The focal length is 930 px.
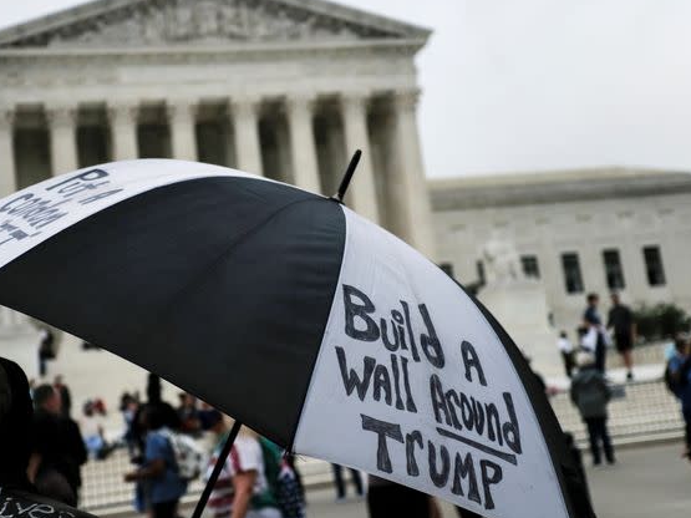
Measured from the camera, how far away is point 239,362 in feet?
7.75

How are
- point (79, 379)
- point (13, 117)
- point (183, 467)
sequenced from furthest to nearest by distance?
point (13, 117)
point (79, 379)
point (183, 467)

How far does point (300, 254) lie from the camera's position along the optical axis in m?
2.71

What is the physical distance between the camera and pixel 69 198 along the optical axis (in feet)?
9.76

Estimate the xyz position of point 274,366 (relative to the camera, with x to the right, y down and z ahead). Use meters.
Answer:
(-0.18, 0.28, 2.39)

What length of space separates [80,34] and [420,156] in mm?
16981

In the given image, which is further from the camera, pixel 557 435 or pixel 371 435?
pixel 557 435

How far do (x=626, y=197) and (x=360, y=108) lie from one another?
23392mm

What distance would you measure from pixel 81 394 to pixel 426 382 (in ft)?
102

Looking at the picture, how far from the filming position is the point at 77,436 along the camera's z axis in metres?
7.50

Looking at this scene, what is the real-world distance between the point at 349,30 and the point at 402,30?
2.62 meters

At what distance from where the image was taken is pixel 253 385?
234 cm

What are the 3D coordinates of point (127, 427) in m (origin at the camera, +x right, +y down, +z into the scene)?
(-4.51, 3.49, 19.01)

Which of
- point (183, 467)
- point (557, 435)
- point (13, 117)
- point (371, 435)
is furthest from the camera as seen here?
point (13, 117)

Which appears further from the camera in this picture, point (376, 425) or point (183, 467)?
point (183, 467)

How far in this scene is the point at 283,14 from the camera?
44259mm

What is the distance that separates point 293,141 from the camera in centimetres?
4310

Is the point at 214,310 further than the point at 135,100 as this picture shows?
No

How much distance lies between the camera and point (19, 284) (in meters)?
2.59

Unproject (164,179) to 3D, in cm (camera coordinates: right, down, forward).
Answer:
(-59, -26, 302)

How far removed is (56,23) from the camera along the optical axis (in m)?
40.5

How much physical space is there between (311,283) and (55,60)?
4081cm

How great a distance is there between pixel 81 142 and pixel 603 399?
121 ft
